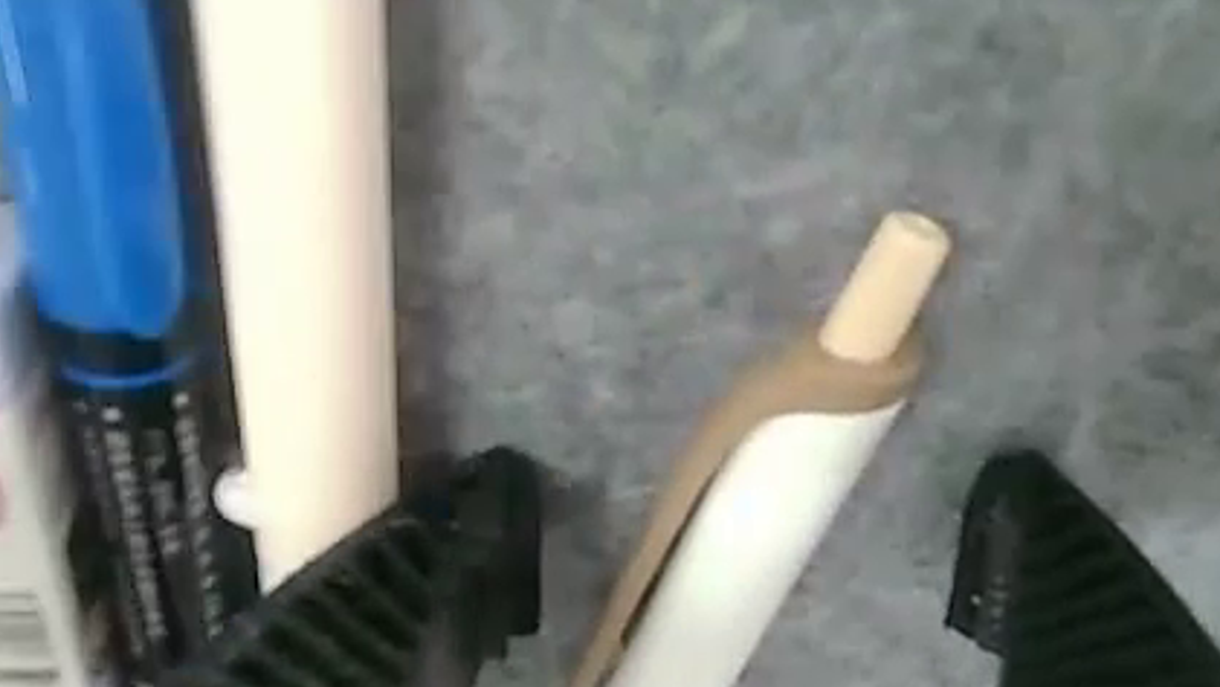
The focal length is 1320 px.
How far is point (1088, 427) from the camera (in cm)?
10.7
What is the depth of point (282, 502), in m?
0.11
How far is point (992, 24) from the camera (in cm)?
8.7
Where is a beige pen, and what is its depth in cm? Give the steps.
Location: (728, 563)
Endpoints: (619, 587), (746, 663)
Span in pixels = √((746 - 619)² + (663 - 587)²) = 148 px
Actual span ≈ 1.3 cm
Depth = focal length × actual span / span in pixels = 1320 × 1.3 / 148 = 11.6 cm
